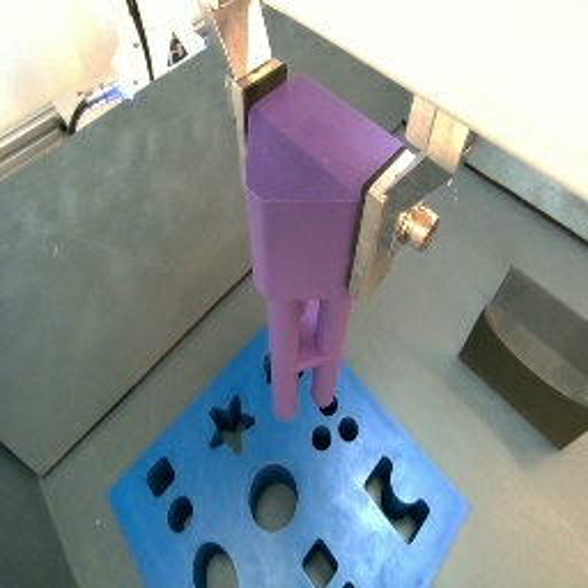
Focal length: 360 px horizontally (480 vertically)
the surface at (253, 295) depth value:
465 mm.
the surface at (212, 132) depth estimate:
442 mm.
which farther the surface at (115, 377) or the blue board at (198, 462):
The surface at (115, 377).
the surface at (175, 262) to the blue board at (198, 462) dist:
185 mm.
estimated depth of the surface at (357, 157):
128 mm.
